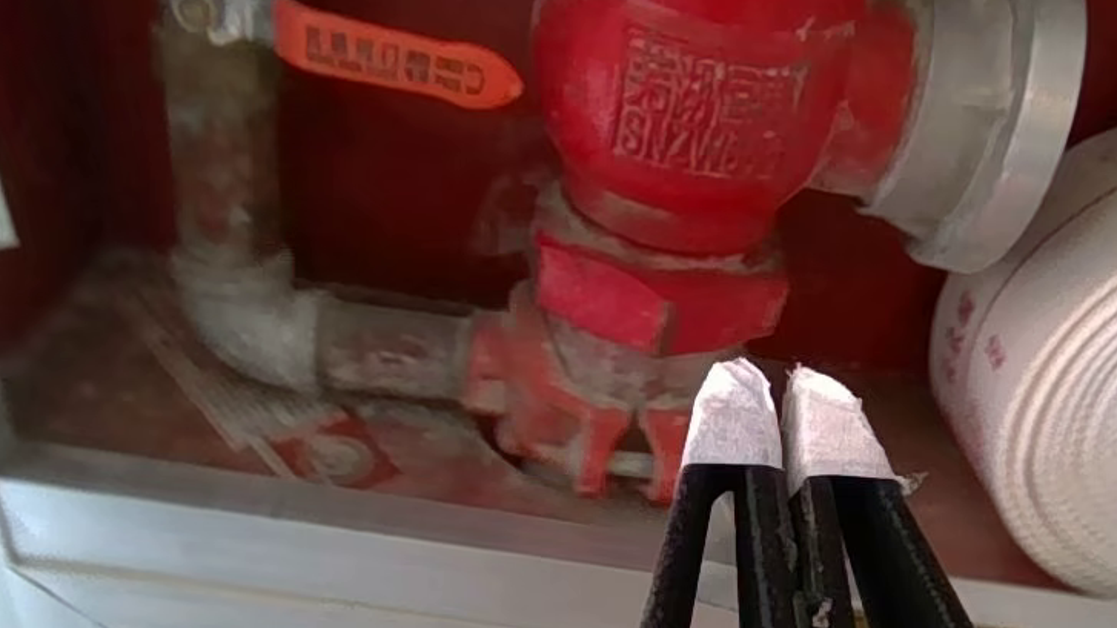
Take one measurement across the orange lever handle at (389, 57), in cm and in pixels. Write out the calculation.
Actual size ≈ 7.4 cm
Endpoints: (273, 27), (521, 92)
Size in pixels = √((521 - 273)² + (92 - 27)²) = 256 px
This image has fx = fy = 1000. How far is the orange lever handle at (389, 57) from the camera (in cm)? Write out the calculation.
Depth = focal length · actual size / size in pixels = 1000 · 7.4 / 256 = 28.9 cm
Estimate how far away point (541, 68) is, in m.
0.31
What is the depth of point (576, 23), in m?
0.29
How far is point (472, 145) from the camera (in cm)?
42.9
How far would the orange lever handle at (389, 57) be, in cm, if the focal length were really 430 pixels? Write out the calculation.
Depth = focal length · actual size / size in pixels = 430 · 7.4 / 256 = 12.4 cm
